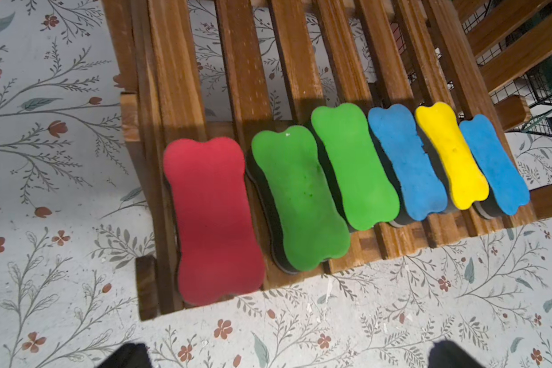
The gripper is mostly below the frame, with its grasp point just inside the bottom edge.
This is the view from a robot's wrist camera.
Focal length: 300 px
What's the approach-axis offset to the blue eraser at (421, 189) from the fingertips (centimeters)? I'd say 9.7 centimeters.
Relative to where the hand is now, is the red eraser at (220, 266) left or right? Looks like left.
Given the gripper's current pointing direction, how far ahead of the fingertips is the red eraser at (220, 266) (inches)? The red eraser at (220, 266): 1.4 inches.
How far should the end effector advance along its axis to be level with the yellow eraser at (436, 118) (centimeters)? 13.6 centimeters forward.
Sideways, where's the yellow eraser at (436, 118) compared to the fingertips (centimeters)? 10.3 centimeters right, approximately.
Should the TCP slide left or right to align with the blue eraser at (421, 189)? Going by the photo, right.
